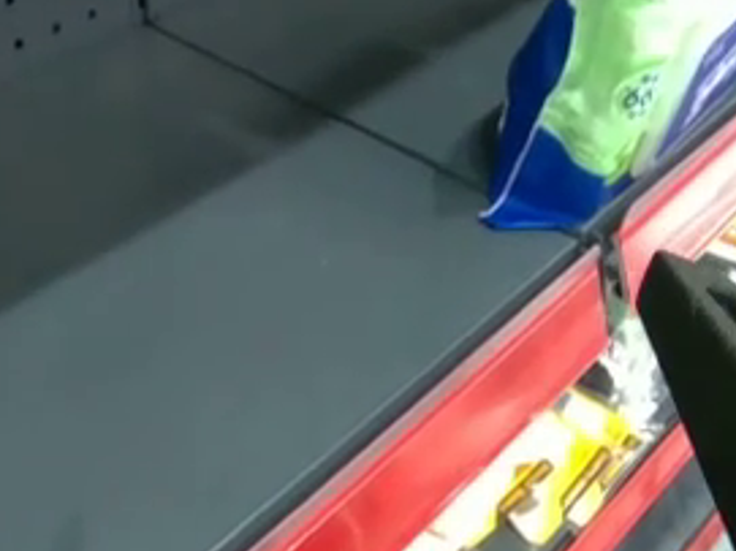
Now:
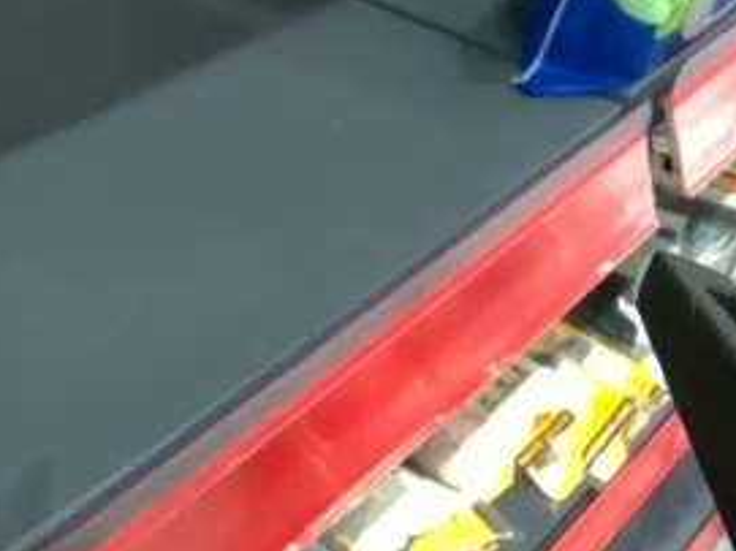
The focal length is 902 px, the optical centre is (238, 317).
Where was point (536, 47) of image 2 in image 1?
[501, 186]
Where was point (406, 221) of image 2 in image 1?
[383, 365]
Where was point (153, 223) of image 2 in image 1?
[164, 366]
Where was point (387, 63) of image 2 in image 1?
[369, 197]
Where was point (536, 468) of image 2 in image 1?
[517, 514]
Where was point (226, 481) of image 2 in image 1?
out of view
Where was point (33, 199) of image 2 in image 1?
[59, 340]
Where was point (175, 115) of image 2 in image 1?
[181, 252]
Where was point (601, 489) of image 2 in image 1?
[578, 533]
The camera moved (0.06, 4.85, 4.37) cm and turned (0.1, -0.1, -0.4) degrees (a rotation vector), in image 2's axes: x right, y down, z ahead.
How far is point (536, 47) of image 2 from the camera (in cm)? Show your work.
Same point in image 1: (501, 186)
Lens distortion: small
Without the rotation = (501, 186) rotated by (-0.1, 0.1, 0.4) degrees = (504, 189)
Shift in y = 189 − 47 = 142 px
Pixels from centre = 189 − 317 = -128 px
Depth = (focal length × move down − pixels from centre × move ahead) / shift = (902 × 4.85 − (-128) × 4.37) / 142 = (4374.7 − (-559.36)) / 142 = 4934.06 / 142 = 34.7 cm
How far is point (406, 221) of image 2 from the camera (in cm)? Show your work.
Same point in image 1: (383, 365)
Lens distortion: small
Without the rotation = (383, 365) rotated by (-0.1, 0.1, 0.4) degrees = (384, 368)
Shift in y = 368 − 221 = 147 px
Pixels from centre = 368 − 317 = 51 px
Depth = (focal length × move down − pixels from centre × move ahead) / shift = (902 × 4.85 − 51 × 4.37) / 147 = (4374.7 − 222.87) / 147 = 4151.83 / 147 = 28.2 cm
